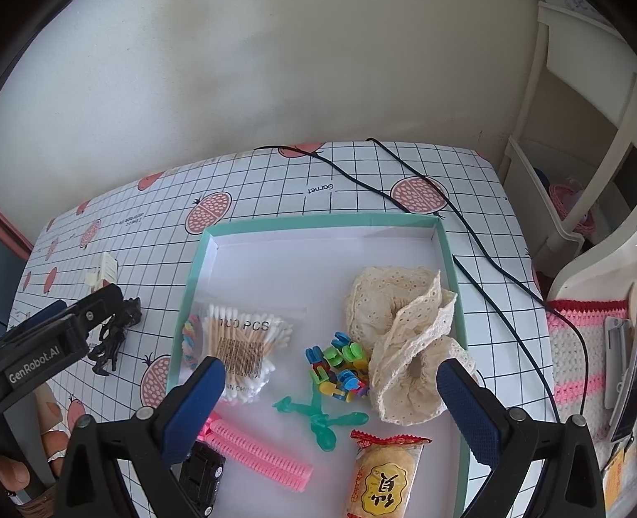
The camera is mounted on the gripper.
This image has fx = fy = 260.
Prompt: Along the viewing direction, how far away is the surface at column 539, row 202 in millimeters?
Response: roughly 249 millimeters

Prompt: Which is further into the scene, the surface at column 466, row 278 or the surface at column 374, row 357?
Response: the surface at column 466, row 278

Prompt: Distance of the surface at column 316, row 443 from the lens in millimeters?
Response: roughly 152 millimeters

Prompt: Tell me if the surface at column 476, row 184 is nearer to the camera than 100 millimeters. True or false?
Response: false

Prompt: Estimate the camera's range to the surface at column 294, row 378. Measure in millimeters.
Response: roughly 182 millimeters

